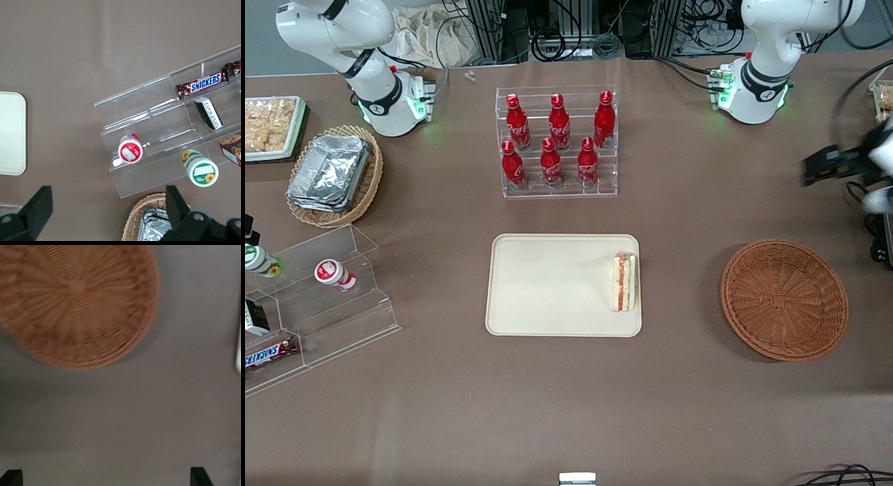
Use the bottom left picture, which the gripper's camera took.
the basket at (73, 282) depth (from camera) = 548 mm.
sensor-to-point at (127, 273) distance = 540 mm.
Euclidean distance the basket at (73, 282) to the point at (175, 276) = 196 mm.
estimated 3D distance, the point at (31, 479) to the point at (28, 290) = 424 mm.
which farther the point at (31, 479) or the point at (28, 290) = The point at (31, 479).
